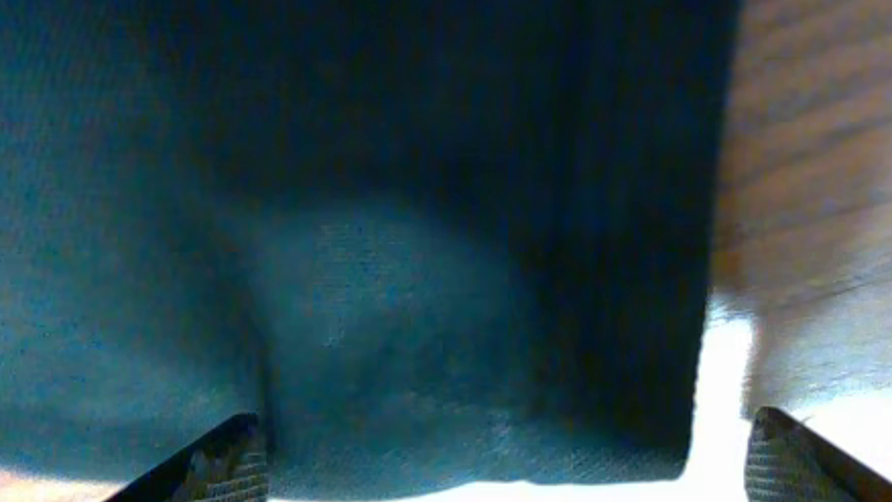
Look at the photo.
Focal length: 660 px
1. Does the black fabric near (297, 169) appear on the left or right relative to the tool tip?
Relative to the gripper, the black fabric near (297, 169) is on the left.
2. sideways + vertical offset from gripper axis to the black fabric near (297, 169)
To line the gripper up with the black fabric near (297, 169) in its own frame, it should move 0.028 m left and 0.040 m up.
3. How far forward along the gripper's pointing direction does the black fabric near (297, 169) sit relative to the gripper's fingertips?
To be level with the black fabric near (297, 169), the gripper must still advance 0.013 m.
